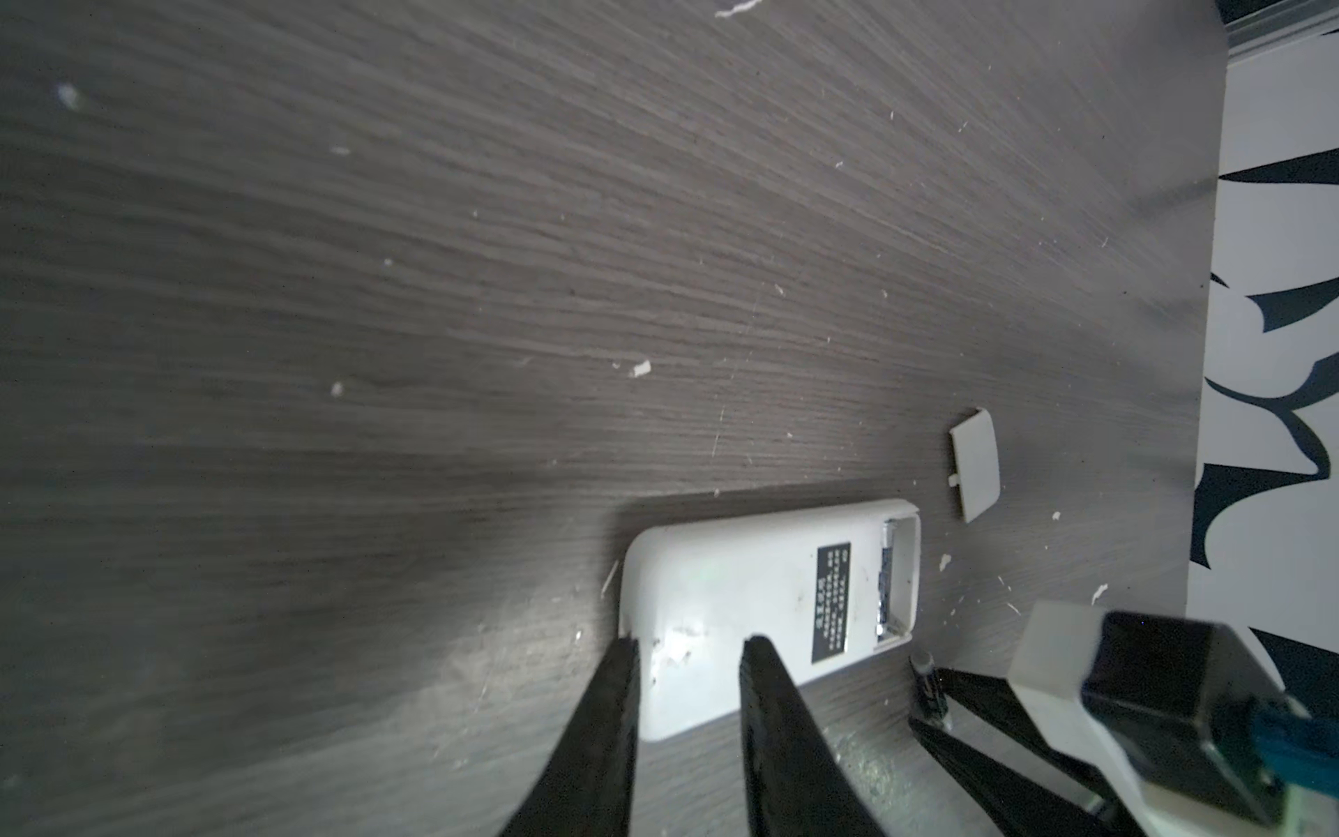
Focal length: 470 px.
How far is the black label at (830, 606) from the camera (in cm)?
15.2
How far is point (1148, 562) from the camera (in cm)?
43.4
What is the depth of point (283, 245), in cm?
9.4
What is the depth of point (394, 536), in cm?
10.6
